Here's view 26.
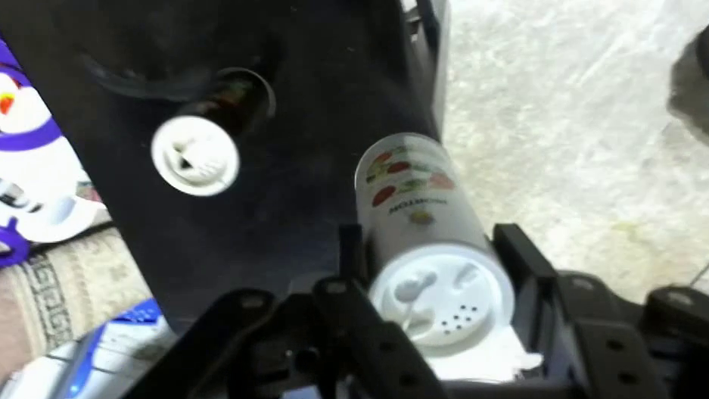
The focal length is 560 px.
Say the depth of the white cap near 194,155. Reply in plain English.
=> The distance from the camera to the white cap near 194,155 is 26.3 cm.
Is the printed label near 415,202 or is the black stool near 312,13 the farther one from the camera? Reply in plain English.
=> Of the printed label near 415,202 and the black stool near 312,13, the one with the larger depth is the black stool.
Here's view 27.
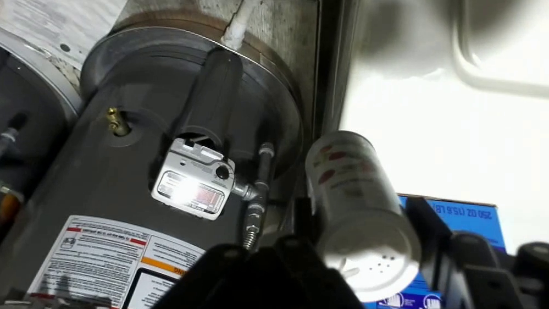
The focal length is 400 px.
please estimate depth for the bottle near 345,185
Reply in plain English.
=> The bottle near 345,185 appears at a camera distance of 16.1 cm.
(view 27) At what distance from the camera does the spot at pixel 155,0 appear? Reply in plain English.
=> The range from the camera to the spot at pixel 155,0 is 84.9 cm.
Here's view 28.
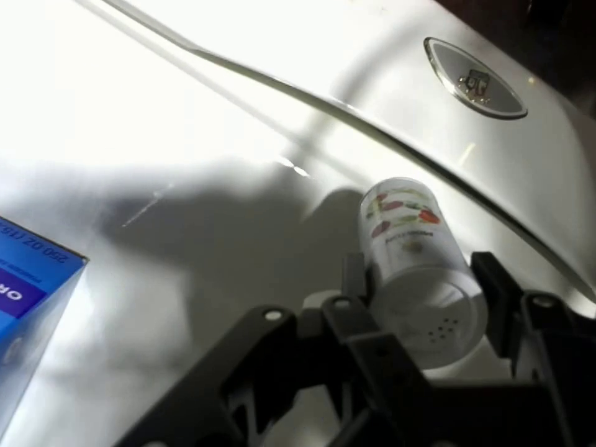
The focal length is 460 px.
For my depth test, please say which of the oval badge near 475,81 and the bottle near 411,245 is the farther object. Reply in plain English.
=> Of the oval badge near 475,81 and the bottle near 411,245, the camera is farther from the oval badge.
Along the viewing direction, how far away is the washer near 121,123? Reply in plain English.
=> From where the picture was taken, the washer near 121,123 is about 29.7 cm away.
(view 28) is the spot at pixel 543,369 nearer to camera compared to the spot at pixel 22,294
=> yes
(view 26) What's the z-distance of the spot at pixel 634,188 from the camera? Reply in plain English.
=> The spot at pixel 634,188 sits 117.3 cm from the camera.
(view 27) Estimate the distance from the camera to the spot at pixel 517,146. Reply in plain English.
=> By my estimate, the spot at pixel 517,146 is 35.6 cm from the camera.
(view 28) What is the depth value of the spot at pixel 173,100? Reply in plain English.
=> From the lens, the spot at pixel 173,100 is about 29.7 cm away.
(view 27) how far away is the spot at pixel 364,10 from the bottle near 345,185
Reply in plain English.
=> A string stretched from the bottle near 345,185 to the spot at pixel 364,10 would measure 19.2 cm.
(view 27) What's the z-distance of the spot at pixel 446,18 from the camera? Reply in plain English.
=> The picture puts the spot at pixel 446,18 at a depth of 29.9 cm.
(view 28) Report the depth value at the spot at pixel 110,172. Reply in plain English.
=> Measured from the camera, the spot at pixel 110,172 is 30.4 cm away.
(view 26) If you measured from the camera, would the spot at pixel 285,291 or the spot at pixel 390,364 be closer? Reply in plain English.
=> Of the spot at pixel 285,291 and the spot at pixel 390,364, the shallower in depth is the spot at pixel 390,364.
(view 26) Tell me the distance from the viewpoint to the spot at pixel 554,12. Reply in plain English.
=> The spot at pixel 554,12 appears at a camera distance of 97.6 cm.
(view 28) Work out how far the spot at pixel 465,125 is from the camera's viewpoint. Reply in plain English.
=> The z-distance from the camera to the spot at pixel 465,125 is 34.7 cm.
